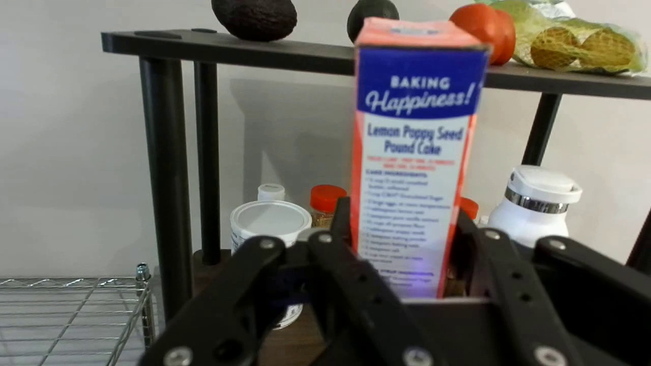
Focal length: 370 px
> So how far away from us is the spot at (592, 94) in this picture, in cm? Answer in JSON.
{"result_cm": 34.6}
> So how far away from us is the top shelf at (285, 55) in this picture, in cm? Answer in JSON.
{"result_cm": 27.0}
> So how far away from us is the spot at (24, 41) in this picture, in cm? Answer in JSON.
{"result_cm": 58.6}
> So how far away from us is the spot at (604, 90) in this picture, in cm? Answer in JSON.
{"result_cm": 34.8}
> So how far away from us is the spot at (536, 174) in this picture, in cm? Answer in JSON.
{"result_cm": 38.7}
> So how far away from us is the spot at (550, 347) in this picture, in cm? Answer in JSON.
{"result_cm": 7.2}
